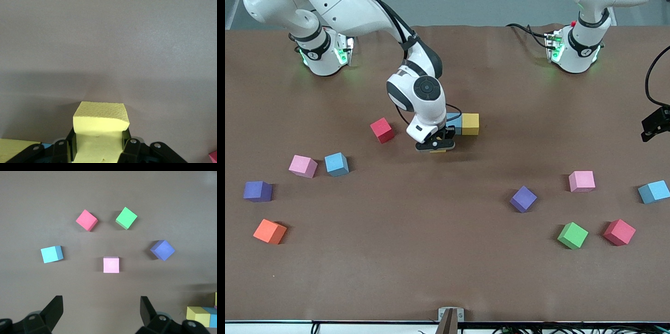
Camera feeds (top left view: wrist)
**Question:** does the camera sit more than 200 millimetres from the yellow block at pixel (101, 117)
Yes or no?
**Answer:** no

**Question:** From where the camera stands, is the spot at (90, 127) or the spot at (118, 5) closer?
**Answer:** Going with the spot at (90, 127).

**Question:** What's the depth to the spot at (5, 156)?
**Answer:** Depth: 176 millimetres.

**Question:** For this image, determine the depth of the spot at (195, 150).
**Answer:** 198 millimetres from the camera.

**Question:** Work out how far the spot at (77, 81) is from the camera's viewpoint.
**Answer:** It's roughly 184 millimetres from the lens.

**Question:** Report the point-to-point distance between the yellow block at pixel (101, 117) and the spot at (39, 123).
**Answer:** roughly 114 millimetres

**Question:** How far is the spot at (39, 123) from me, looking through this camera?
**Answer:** The spot at (39, 123) sits about 194 millimetres away.

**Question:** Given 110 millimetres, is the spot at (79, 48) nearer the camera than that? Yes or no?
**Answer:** no

